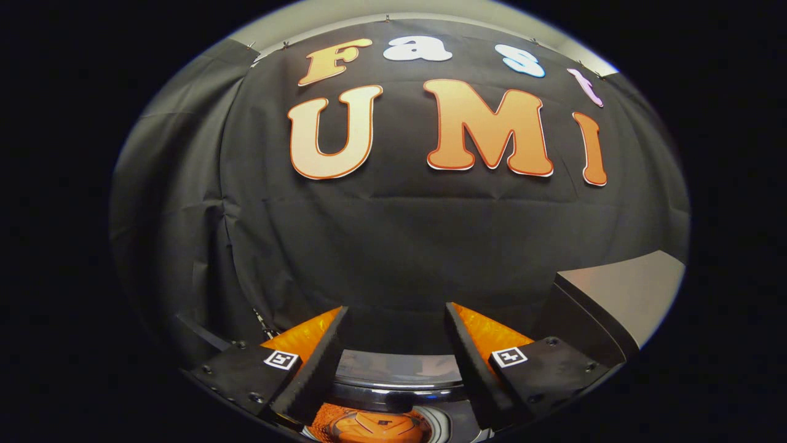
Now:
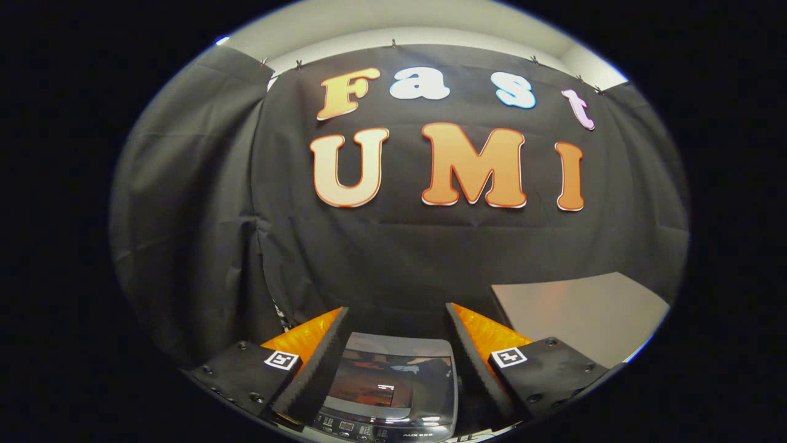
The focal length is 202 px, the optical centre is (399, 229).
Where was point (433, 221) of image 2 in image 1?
[441, 192]
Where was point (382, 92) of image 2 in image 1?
[375, 56]
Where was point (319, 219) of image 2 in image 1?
[296, 199]
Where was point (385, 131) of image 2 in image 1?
[377, 88]
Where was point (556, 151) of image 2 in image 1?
[575, 120]
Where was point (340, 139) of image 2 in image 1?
[323, 101]
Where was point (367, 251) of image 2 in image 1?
[357, 235]
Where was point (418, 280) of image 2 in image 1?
[424, 272]
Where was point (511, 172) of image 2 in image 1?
[533, 135]
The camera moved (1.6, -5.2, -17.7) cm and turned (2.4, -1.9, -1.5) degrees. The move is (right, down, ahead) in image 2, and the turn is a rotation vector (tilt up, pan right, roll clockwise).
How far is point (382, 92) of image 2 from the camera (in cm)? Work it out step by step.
Match in image 1: (375, 56)
Lens distortion: too large to triangulate
Depth by eye: about 65.1 cm
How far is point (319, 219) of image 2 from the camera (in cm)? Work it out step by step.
Match in image 1: (296, 199)
Lens distortion: too large to triangulate
Depth by eye: about 77.6 cm
